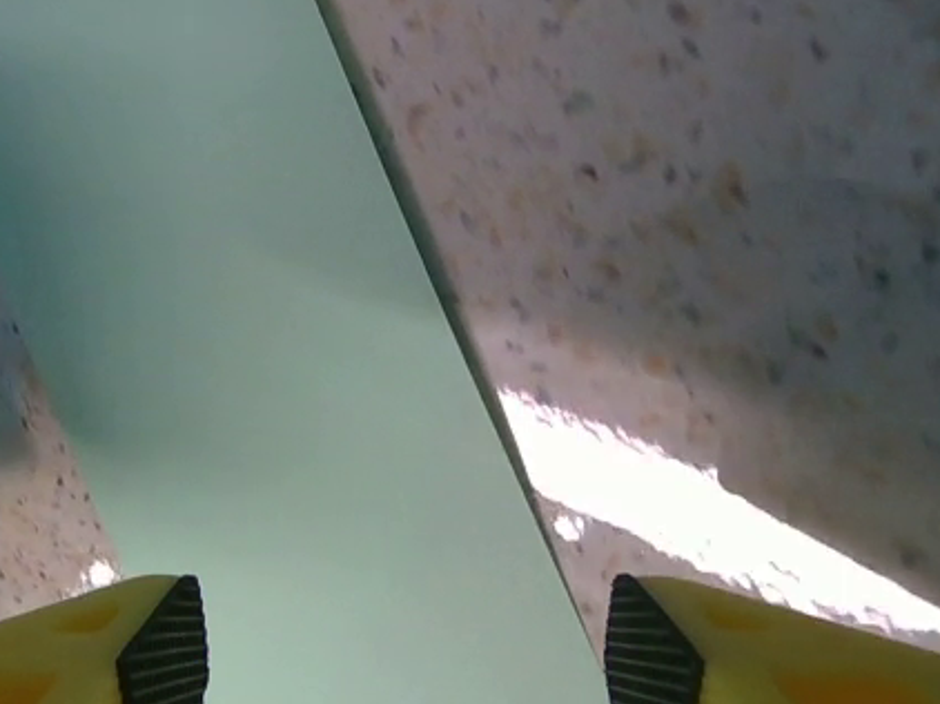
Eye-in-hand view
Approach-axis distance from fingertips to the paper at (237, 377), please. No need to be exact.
Still 6cm.
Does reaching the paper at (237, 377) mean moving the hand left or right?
Left.
